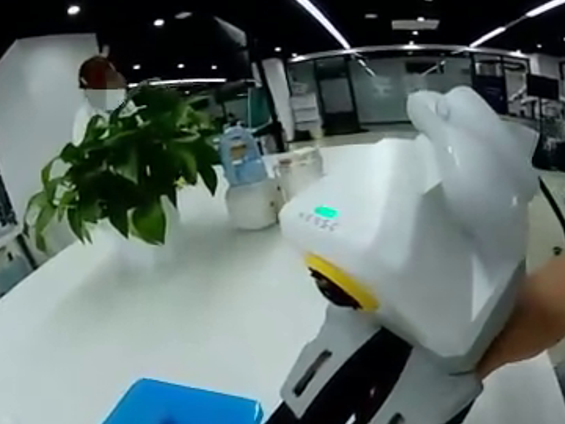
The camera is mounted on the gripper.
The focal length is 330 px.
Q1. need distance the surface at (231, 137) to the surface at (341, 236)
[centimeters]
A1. 57.0 cm

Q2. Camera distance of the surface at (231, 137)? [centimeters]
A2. 62.4 cm

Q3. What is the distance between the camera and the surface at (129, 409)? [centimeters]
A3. 21.6 cm

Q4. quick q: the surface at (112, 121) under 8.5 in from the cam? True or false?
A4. false

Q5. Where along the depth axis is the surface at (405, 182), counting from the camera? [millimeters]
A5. 87 mm

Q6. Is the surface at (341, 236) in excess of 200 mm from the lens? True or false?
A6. false

